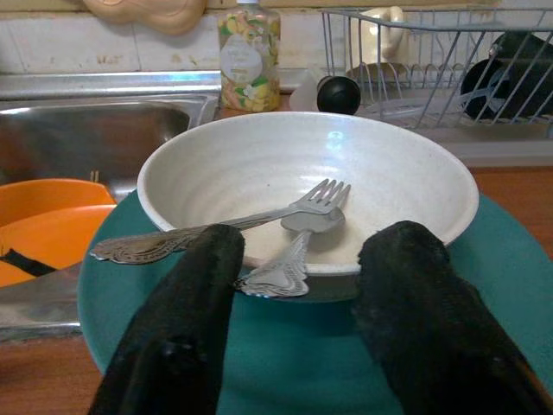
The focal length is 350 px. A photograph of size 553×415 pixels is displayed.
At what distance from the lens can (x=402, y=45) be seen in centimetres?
45.5

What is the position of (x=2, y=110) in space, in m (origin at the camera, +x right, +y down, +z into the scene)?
(-0.405, -0.138, 0.513)

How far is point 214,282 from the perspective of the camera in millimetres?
74

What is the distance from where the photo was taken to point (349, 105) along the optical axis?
0.37m

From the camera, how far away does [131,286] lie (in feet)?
0.59

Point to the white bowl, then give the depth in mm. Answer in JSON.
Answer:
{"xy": [407, 186], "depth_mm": 208}

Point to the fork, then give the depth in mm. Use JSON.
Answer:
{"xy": [258, 216], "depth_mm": 210}

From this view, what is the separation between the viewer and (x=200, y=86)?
55.7cm

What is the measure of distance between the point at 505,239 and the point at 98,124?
545 mm

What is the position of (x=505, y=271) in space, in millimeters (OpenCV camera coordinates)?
(114, 34, 172)

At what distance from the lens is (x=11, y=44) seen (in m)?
0.56

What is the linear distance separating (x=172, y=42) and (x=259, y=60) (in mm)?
197

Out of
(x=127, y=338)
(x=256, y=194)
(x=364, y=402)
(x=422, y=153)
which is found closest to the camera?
(x=127, y=338)

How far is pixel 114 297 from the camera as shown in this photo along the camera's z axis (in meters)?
0.17

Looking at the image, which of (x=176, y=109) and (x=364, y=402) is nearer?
(x=364, y=402)

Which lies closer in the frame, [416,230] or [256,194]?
[416,230]

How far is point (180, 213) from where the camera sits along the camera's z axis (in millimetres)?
187

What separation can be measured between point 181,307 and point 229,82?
457 mm

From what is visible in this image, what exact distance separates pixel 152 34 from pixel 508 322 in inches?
23.49
